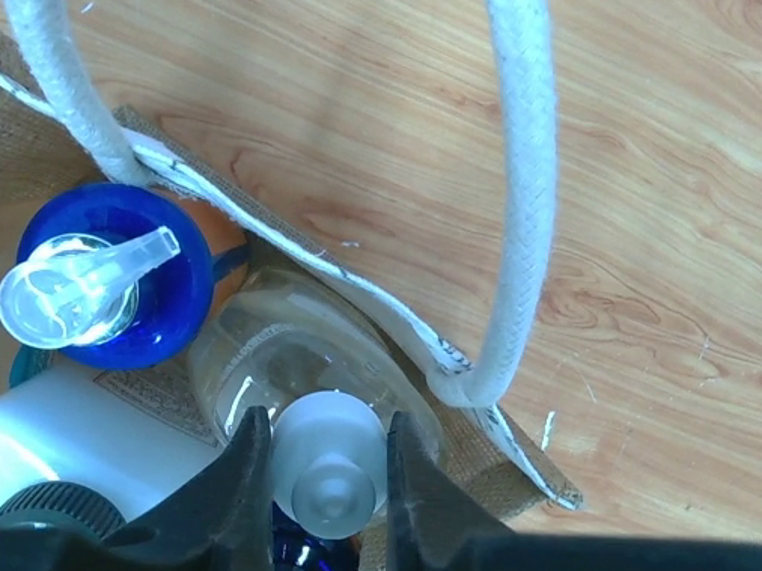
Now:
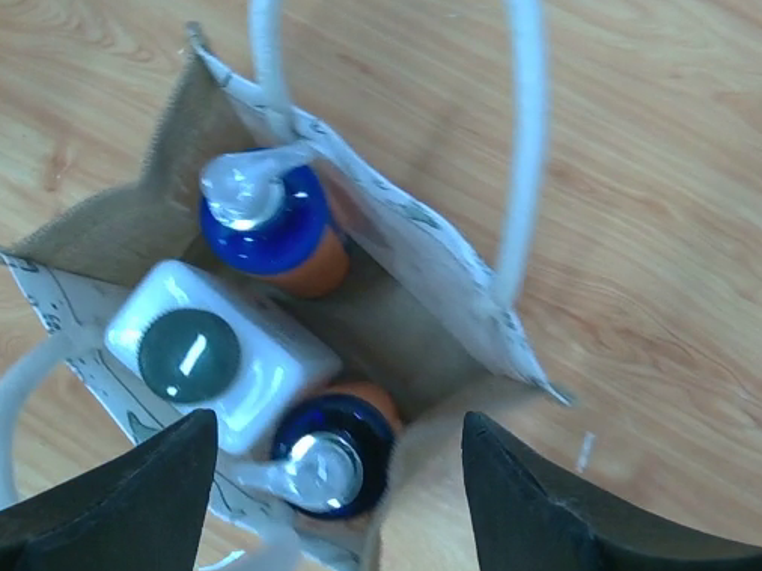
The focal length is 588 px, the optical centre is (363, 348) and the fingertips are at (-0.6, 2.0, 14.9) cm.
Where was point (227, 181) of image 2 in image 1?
[40, 310]
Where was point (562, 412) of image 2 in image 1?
[520, 394]
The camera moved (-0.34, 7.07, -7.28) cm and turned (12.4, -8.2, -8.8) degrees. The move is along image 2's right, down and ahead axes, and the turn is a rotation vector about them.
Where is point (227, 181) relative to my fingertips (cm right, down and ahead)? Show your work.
In image 1: (40, 310)
Lens distortion: small
Corrected for the turn = (40, 310) rotated by (-12.4, 8.2, 8.8) degrees = (141, 396)
Parallax in y = 396 − 181 = 215 px
Pixels from centre = 396 − 348 = 48 px
Depth = (focal length × move down − pixels from centre × move ahead) ÷ parallax = (588 × 7.07 − 48 × (-7.28)) ÷ 215 = (4157.16 − (-349.44)) ÷ 215 = 4506.6 ÷ 215 = 21.0 cm
Right of the camera = (x − centre x) × depth ÷ focal length = (227 − 363) × 21.0 ÷ 588 = -4.9 cm
Down from the camera = (y − centre y) × depth ÷ focal length = (181 − 348) × 21.0 ÷ 588 = -6.0 cm
Offset = (right, down, depth) − fingertips = (-4.9, -6.0, 21.0) − (-0.6, 2.0, 14.9) = (-4.3, -8.0, 6.1) cm
If I closed now, would that point be between the fingertips? no
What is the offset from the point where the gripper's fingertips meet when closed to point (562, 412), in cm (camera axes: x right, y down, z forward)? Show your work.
In image 1: (520, 394)
Lens distortion: small
Corrected for the turn = (520, 394) rotated by (-12.4, 8.2, 8.8) degrees = (604, 565)
Parallax in y = 565 − 412 = 153 px
Pixels from centre = 565 − 348 = 217 px
Depth = (focal length × move down − pixels from centre × move ahead) ÷ parallax = (588 × 7.07 − 217 × (-7.28)) ÷ 153 = (4157.16 − (-1579.76)) ÷ 153 = 5736.92 ÷ 153 = 37.5 cm
Right of the camera = (x − centre x) × depth ÷ focal length = (562 − 363) × 37.5 ÷ 588 = 12.7 cm
Down from the camera = (y − centre y) × depth ÷ focal length = (412 − 348) × 37.5 ÷ 588 = 4.1 cm
Offset = (right, down, depth) − fingertips = (12.7, 4.1, 37.5) − (-0.6, 2.0, 14.9) = (13.3, 2.1, 22.6) cm
If I closed now, would that point be between the fingertips? no
